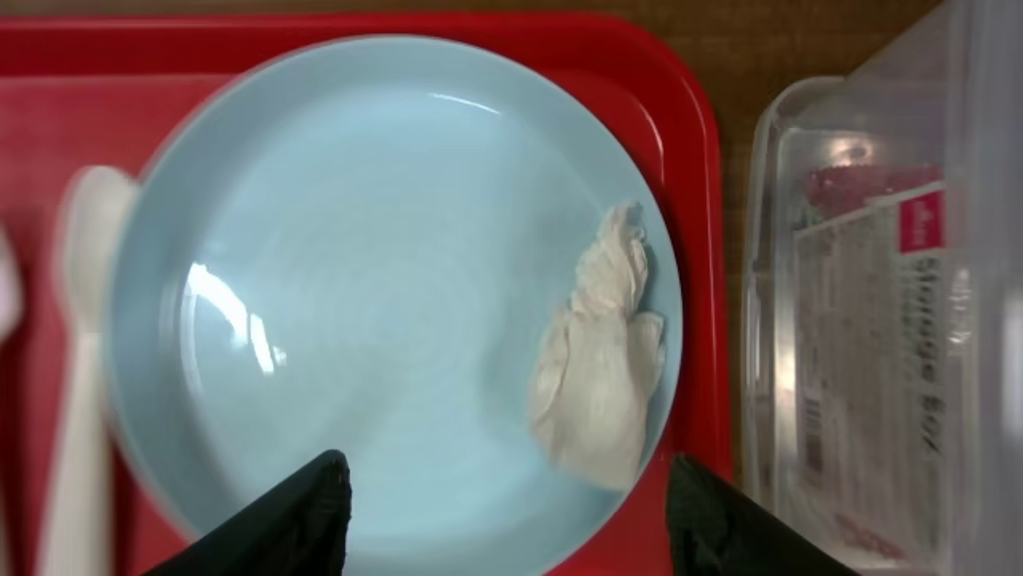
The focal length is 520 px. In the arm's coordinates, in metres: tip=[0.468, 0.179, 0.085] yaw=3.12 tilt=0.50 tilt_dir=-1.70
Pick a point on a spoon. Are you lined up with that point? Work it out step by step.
Spoon: pixel (75, 551)
Where the gripper would land: (492, 402)
Gap right in the image ~ -0.138 m
Gap up in the image ~ -0.050 m
Image right, in the arm's axes = (cos(yaw), sin(yaw)) = (cos(3.12), sin(3.12)) = (-1.000, 0.022)
Image up, in the arm's axes = (-sin(yaw), cos(yaw)) = (-0.022, -1.000)
Move = gap right * image right + gap up * image up = -0.138 * (-1.000, 0.022) + (-0.050) * (-0.022, -1.000) = (0.139, 0.047) m
Target = tip + move = (0.468, 0.179) + (0.139, 0.047) = (0.607, 0.226) m
Length of the move = sqrt(0.139**2 + 0.047**2) = 0.147 m
Lined up (within 0.02 m)? 0.147 >= 0.02, so no
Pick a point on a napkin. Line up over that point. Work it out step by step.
Napkin: pixel (601, 349)
Where the gripper would land: (492, 402)
Gap right in the image ~ 0.035 m
Gap up in the image ~ 0.020 m
Image right, in the arm's axes = (cos(yaw), sin(yaw)) = (cos(3.12), sin(3.12)) = (-1.000, 0.022)
Image up, in the arm's axes = (-sin(yaw), cos(yaw)) = (-0.022, -1.000)
Move = gap right * image right + gap up * image up = 0.035 * (-1.000, 0.022) + 0.020 * (-0.022, -1.000) = (-0.035, -0.019) m
Target = tip + move = (0.468, 0.179) + (-0.035, -0.019) = (0.433, 0.160) m
Length of the move = sqrt((-0.035)**2 + (-0.019)**2) = 0.040 m
Already lined up (within 0.02 m)? 0.040 >= 0.02, so no
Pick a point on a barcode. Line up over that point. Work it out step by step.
Barcode: pixel (811, 405)
Where the gripper would land: (492, 402)
Gap right in the image ~ 0.093 m
Gap up in the image ~ 0.005 m
Image right, in the arm's axes = (cos(yaw), sin(yaw)) = (cos(3.12), sin(3.12)) = (-1.000, 0.022)
Image up, in the arm's axes = (-sin(yaw), cos(yaw)) = (-0.022, -1.000)
Move = gap right * image right + gap up * image up = 0.093 * (-1.000, 0.022) + 0.005 * (-0.022, -1.000) = (-0.093, -0.003) m
Target = tip + move = (0.468, 0.179) + (-0.093, -0.003) = (0.375, 0.176) m
Length of the move = sqrt((-0.093)**2 + (-0.003)**2) = 0.093 m
Already lined up (within 0.02 m)? 0.093 >= 0.02, so no
